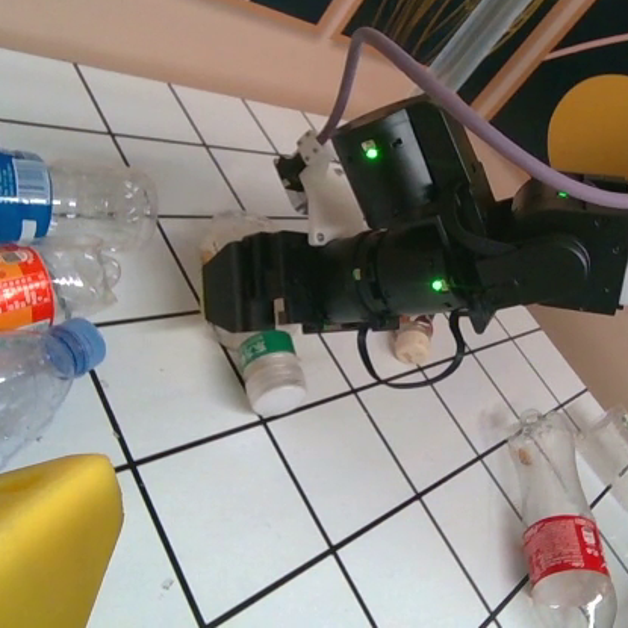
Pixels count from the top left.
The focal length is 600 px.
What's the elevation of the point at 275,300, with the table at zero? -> Its height is 8.7 centimetres.
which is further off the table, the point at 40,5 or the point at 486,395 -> The point at 40,5 is higher.
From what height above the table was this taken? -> It's 33.9 centimetres up.
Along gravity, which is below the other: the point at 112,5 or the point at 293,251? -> It's the point at 112,5.
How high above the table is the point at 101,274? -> Its height is 4.9 centimetres.
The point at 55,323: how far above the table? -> Its height is 3.5 centimetres.
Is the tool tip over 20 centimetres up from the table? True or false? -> true
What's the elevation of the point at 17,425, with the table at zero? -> It's 2.3 centimetres up.
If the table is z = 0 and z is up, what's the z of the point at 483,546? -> Its height is 0.0 centimetres.
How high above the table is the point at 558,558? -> Its height is 4.5 centimetres.
